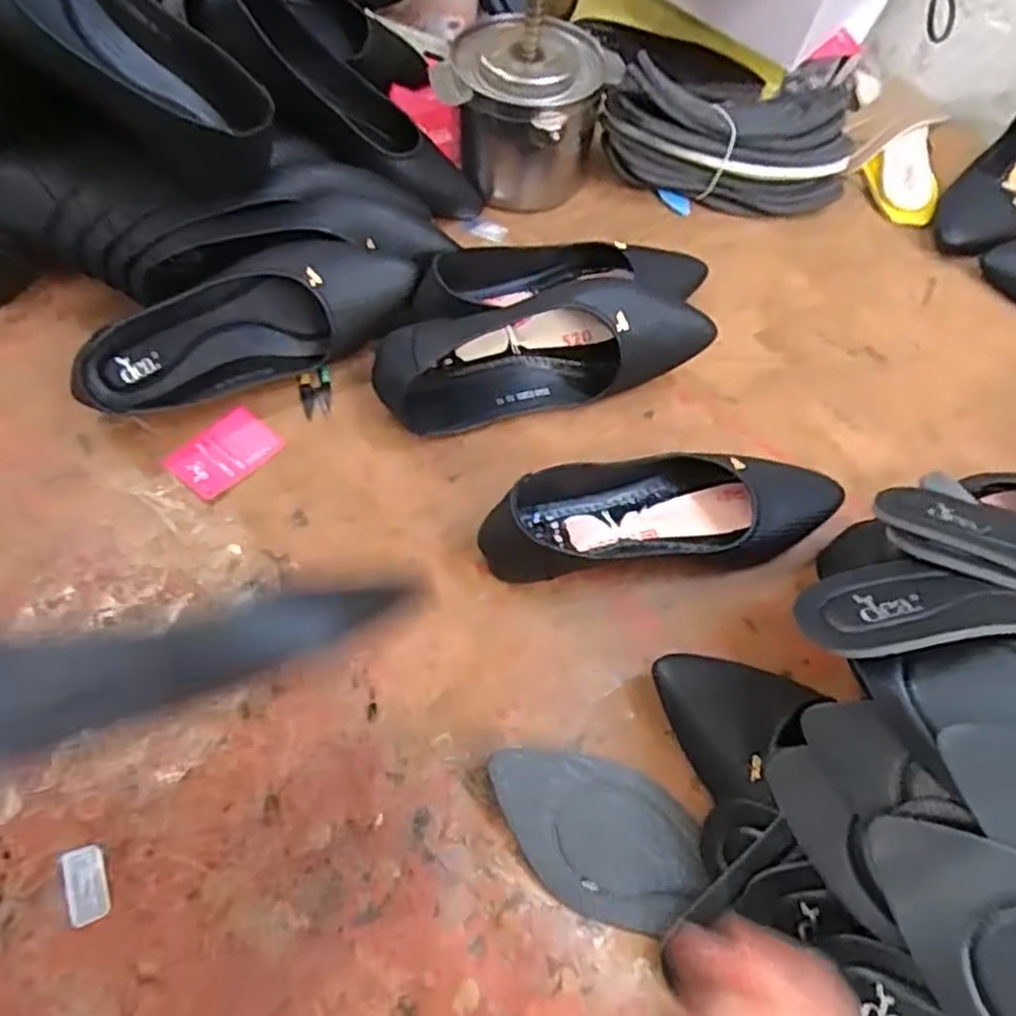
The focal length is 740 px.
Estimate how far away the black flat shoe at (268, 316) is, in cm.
58.1
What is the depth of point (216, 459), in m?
0.568
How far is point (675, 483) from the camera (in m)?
0.503
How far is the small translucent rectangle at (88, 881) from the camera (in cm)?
42.0
